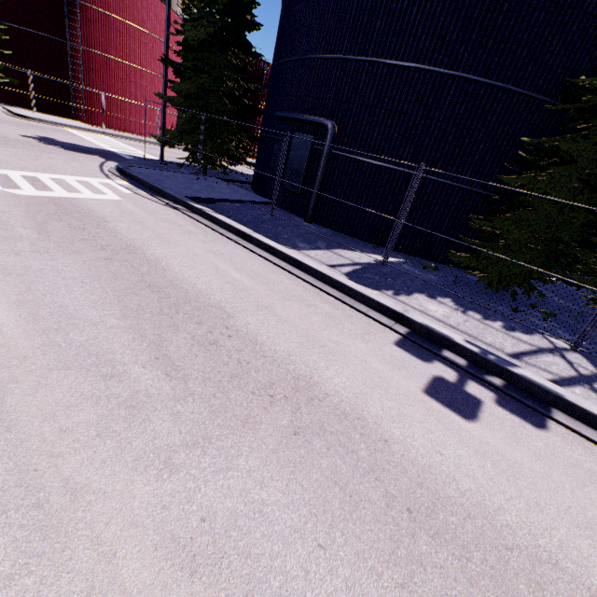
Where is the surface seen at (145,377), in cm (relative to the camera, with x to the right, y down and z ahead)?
(-178, 92, 347)

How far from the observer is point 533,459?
12.6 feet

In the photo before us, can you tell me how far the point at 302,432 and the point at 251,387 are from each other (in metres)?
0.85

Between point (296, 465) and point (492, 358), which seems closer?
point (296, 465)

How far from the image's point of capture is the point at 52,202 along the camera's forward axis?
25.7ft

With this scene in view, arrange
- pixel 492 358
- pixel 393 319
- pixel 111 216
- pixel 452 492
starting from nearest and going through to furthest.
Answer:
pixel 452 492
pixel 492 358
pixel 393 319
pixel 111 216

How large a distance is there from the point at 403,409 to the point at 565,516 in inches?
73.7

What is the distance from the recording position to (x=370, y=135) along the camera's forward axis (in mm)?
11211

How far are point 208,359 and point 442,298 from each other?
7027 mm

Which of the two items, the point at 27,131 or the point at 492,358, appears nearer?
the point at 492,358

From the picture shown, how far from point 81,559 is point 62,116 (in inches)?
1508

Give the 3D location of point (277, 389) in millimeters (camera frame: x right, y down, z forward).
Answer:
(-269, 1165, 3822)

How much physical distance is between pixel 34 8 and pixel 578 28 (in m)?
37.3

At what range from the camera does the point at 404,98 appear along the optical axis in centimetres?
1041

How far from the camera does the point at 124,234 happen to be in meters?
7.12

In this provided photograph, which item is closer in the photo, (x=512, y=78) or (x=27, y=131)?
(x=512, y=78)

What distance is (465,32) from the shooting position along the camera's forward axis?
9.33 m

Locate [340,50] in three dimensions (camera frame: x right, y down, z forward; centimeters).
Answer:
(154, -920, 1109)

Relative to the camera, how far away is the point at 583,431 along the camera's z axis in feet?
14.8

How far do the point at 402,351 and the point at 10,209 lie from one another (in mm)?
9055

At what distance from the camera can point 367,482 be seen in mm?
2980

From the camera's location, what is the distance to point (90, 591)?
6.13ft

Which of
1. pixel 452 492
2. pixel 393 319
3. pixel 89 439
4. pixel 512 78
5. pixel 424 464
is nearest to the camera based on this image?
pixel 89 439
